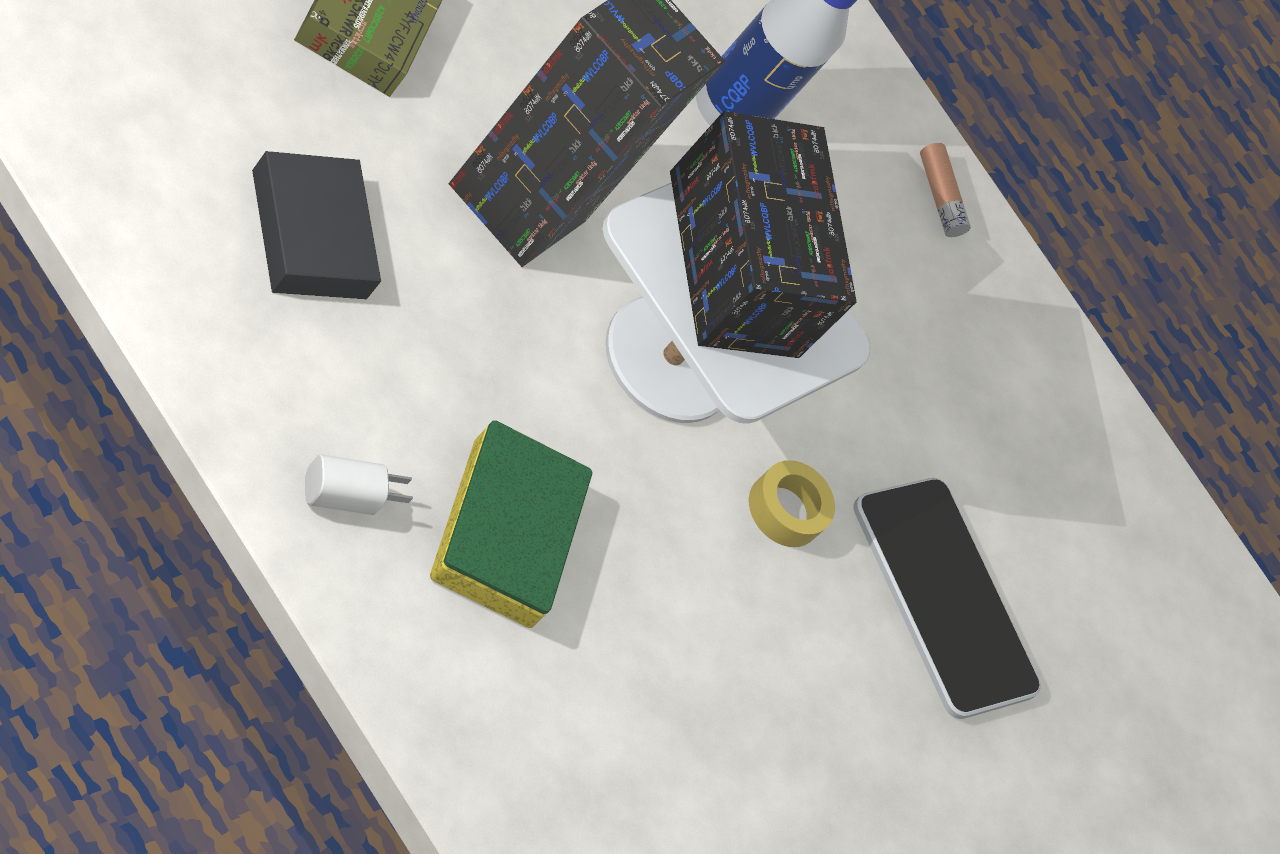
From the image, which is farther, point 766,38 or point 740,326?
point 766,38

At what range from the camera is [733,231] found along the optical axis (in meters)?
2.093

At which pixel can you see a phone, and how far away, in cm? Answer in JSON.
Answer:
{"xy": [947, 597], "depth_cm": 223.9}

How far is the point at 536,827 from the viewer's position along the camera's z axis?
2.026 metres

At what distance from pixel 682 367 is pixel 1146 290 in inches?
53.65

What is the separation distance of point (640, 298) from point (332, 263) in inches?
8.76

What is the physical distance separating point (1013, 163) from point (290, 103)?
143.4 cm

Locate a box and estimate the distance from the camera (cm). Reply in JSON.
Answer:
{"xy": [584, 122], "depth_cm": 211.3}

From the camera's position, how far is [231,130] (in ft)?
7.086

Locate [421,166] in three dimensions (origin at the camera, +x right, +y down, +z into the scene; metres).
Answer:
(-0.138, -0.165, 2.216)

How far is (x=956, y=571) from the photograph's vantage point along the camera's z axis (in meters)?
2.252

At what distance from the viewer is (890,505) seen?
2253 millimetres

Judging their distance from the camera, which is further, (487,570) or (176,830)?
(176,830)

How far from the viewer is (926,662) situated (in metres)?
2.211

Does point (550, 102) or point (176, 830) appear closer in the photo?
point (550, 102)

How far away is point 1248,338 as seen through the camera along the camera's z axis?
11.595 feet

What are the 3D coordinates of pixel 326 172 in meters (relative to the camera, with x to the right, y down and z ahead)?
(-0.192, -0.156, 2.147)

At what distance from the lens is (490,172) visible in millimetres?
2188

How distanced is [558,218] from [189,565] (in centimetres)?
77.9
